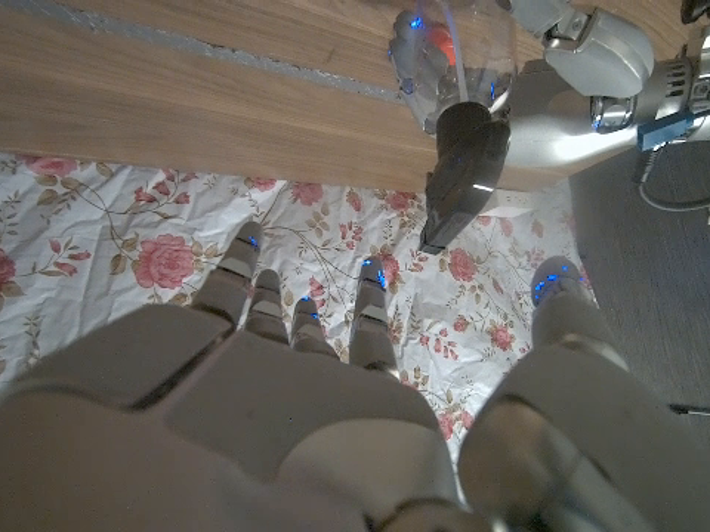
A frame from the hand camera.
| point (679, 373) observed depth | 57.9 in. |
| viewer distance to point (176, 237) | 21.2 in. |
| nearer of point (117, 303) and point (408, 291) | Point (117, 303). |
